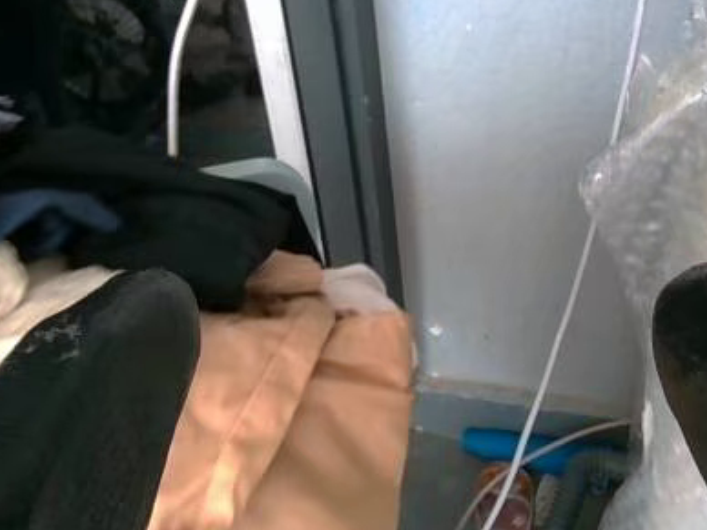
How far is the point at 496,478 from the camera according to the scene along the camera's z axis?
0.957 meters

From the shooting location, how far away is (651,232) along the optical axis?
0.301 m

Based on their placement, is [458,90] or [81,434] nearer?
[81,434]

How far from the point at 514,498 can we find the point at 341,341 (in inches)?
26.94

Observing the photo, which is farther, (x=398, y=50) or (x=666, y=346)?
(x=398, y=50)

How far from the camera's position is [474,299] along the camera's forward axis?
0.898 metres

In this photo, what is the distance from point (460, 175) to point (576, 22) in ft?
0.674

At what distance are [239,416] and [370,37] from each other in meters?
0.552

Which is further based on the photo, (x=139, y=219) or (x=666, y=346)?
(x=139, y=219)

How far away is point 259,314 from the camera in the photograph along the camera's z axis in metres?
0.335

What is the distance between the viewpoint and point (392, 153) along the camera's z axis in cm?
83.4

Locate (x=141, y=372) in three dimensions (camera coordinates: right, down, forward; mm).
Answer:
(-24, 12, 84)

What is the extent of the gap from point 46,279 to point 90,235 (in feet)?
0.109

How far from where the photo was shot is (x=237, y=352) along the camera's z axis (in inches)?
12.09

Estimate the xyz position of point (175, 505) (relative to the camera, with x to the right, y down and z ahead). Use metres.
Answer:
(-0.062, 0.085, 0.264)

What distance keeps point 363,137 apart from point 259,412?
547mm

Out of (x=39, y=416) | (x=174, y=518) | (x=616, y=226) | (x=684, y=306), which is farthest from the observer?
(x=616, y=226)

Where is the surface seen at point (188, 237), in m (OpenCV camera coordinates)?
(-0.072, -0.012, 0.329)

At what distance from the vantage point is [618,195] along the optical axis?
0.309 metres

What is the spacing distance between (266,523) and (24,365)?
0.718 feet

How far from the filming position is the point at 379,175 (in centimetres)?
83.1

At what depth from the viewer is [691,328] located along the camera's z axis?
0.091 m

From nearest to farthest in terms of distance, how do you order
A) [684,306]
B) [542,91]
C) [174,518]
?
[684,306], [174,518], [542,91]
